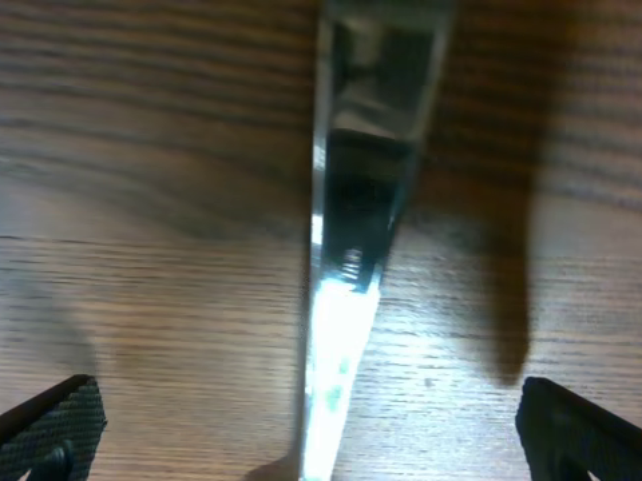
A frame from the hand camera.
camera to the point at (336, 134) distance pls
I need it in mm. around 74 millimeters
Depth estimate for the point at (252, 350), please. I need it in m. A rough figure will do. around 0.10 meters
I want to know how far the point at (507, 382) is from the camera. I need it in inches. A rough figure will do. around 4 inches
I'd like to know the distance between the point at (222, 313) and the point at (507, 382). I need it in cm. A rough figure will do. around 7 centimeters
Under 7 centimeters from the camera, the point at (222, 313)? no
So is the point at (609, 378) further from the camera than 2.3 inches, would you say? yes
